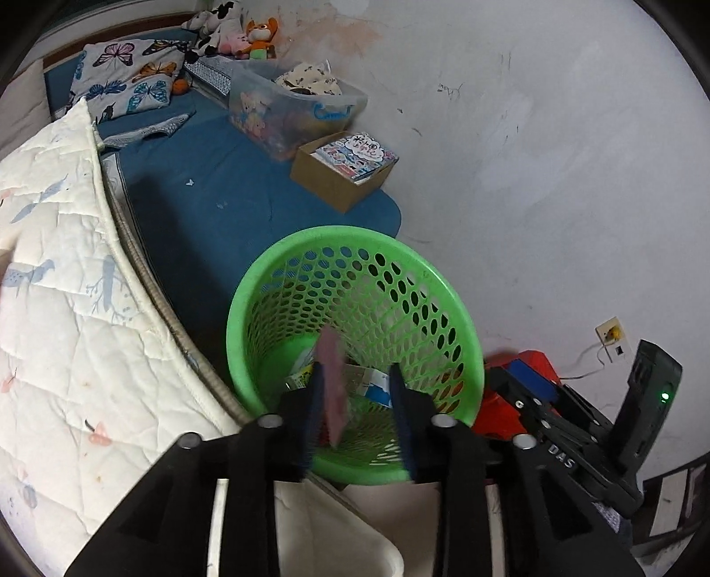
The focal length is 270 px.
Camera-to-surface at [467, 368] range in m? 0.292 metres
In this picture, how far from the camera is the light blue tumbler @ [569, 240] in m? I can't spot any light blue tumbler.
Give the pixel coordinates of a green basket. [448, 306]
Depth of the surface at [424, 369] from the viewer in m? 0.357 metres
